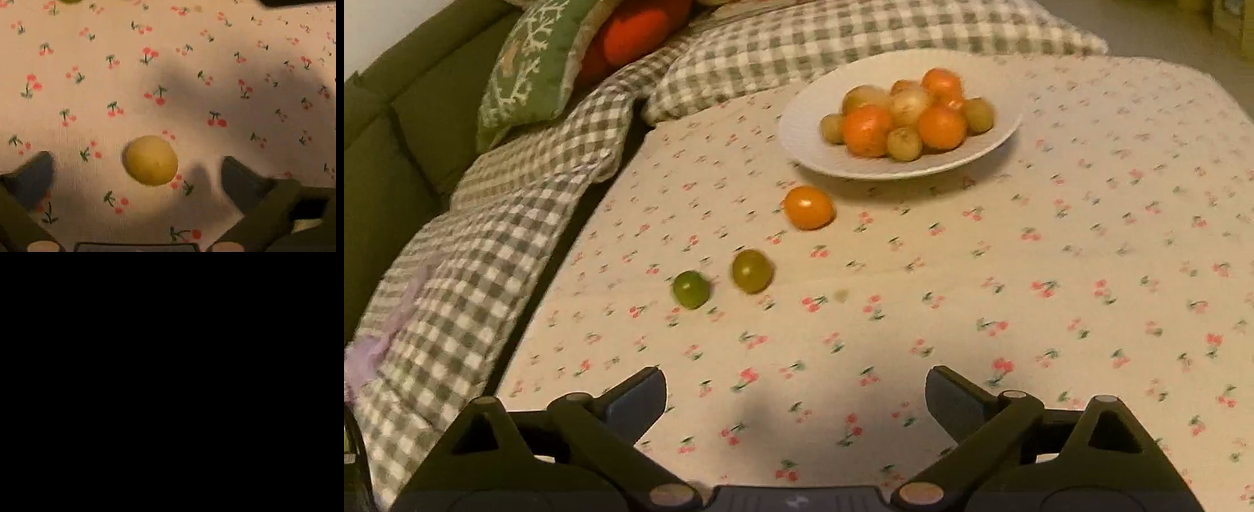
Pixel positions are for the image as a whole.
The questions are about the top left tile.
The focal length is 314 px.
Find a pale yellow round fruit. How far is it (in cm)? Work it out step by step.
Pixel: (151, 159)
Edges: (136, 138), (164, 184)
Apparent size = √((164 - 136)² + (184 - 138)²) = 54 px
Real size ≈ 2.8 cm
Depth = focal length × real size / apparent size = 314 × 2.8 / 54 = 16.3 cm
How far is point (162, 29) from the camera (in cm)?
24.5
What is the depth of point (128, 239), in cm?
14.2
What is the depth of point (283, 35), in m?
0.28
